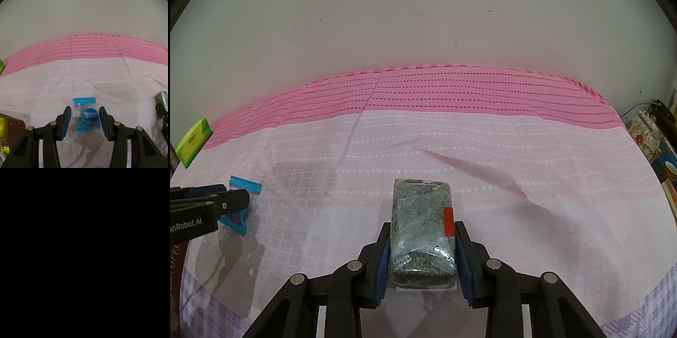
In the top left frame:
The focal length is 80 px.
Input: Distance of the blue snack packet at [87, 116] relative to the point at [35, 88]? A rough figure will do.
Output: The Euclidean distance from the point at [35, 88] to the blue snack packet at [87, 116] measures 137 millimetres.
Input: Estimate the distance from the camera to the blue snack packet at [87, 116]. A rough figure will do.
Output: The blue snack packet at [87, 116] appears at a camera distance of 110 millimetres.
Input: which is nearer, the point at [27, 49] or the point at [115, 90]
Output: Measured from the camera, the closer of the point at [27, 49] and the point at [115, 90] is the point at [115, 90].
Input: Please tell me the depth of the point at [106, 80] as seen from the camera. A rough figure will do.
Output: The point at [106, 80] has a depth from the camera of 167 millimetres.
